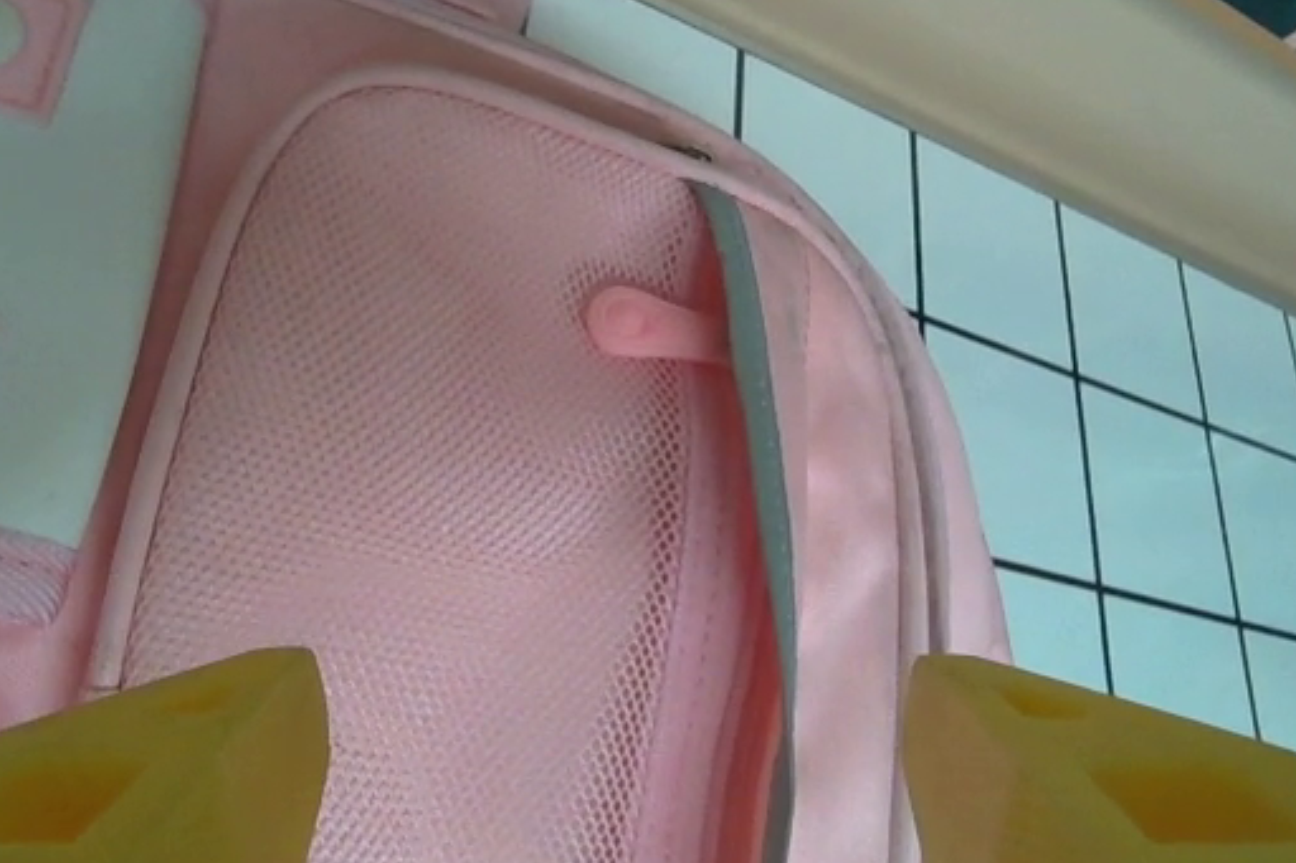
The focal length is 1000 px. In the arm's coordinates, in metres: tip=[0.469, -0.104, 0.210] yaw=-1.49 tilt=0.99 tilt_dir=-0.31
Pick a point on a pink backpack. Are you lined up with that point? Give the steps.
Pink backpack: at (254, 304)
Going straight down, the gripper lands at: (351, 736)
Error right in the image: about -0.024 m
Error up in the image: about 0.069 m
Image right, in the arm's axes = (cos(yaw), sin(yaw)) = (cos(-1.49), sin(-1.49)) = (0.081, -0.997)
Image up, in the arm's axes = (-sin(yaw), cos(yaw)) = (0.997, 0.081)
Move = error right * image right + error up * image up = -0.024 * (0.081, -0.997) + 0.069 * (0.997, 0.081) = (0.067, 0.030) m
New position = tip + move = (0.469, -0.104) + (0.067, 0.030) = (0.536, -0.074) m
Distance to move = sqrt(0.067^2 + 0.030^2) = 0.073 m
Lined up (within 0.02 m)? 0.073 >= 0.02, so no
